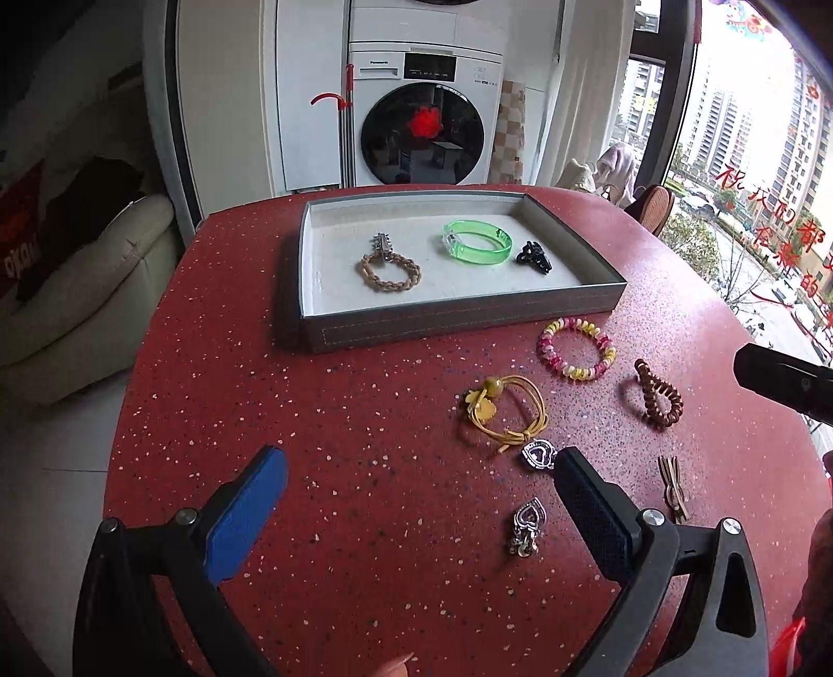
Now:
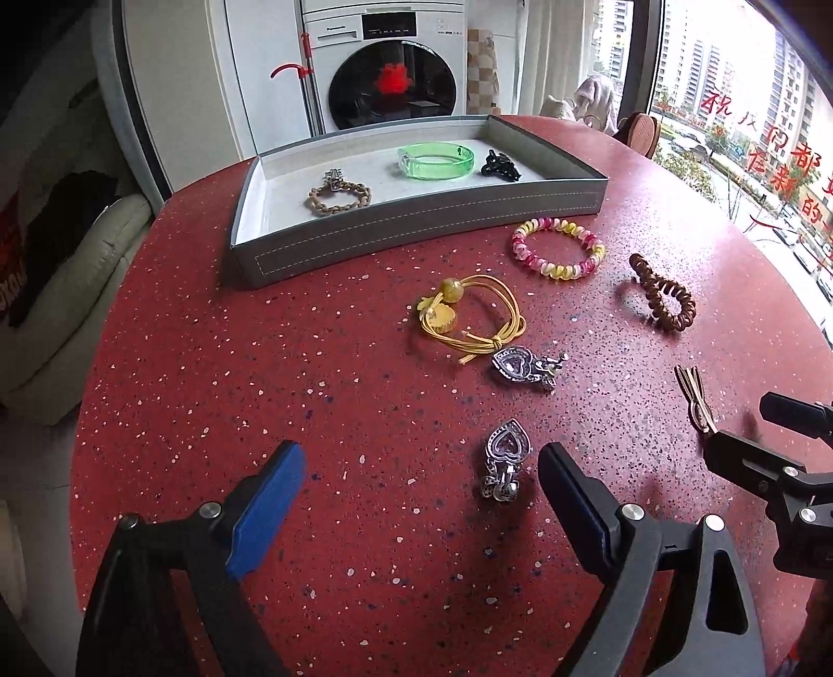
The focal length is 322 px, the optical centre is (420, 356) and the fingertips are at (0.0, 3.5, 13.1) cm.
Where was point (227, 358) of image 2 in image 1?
[291, 420]
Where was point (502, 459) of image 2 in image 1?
[525, 527]
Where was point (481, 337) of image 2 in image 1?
[515, 432]
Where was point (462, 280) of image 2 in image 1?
[502, 379]
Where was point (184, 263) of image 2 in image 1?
[230, 304]
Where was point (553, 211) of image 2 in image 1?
[577, 310]
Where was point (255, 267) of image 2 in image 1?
[319, 337]
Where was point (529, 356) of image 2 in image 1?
[549, 448]
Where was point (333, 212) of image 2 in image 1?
[388, 288]
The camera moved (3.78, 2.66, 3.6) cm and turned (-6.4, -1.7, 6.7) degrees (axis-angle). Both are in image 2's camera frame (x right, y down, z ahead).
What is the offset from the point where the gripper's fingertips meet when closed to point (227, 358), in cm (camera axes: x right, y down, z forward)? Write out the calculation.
Same point in image 1: (291, 420)
Lens distortion: too large to triangulate
Estimated depth ≈ 16.0 cm
Right of the camera ≈ -11.0 cm
Down from the camera ≈ 0.1 cm
From the fingertips = (right, down, depth) − fingertips = (-11.0, 0.1, 16.0) − (0.0, 3.5, 13.1) = (-11.0, -3.4, 2.9) cm
Between the fingers? no
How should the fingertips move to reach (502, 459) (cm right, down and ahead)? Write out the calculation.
Same point in image 1: (525, 527)
Lens distortion: too large to triangulate
Estimated depth ≈ 11.8 cm
Right of the camera ≈ 3.2 cm
Down from the camera ≈ 4.0 cm
From the fingertips = (right, down, depth) − fingertips = (3.2, 4.0, 11.8) − (0.0, 3.5, 13.1) = (3.2, 0.5, -1.3) cm
Between the fingers? maybe
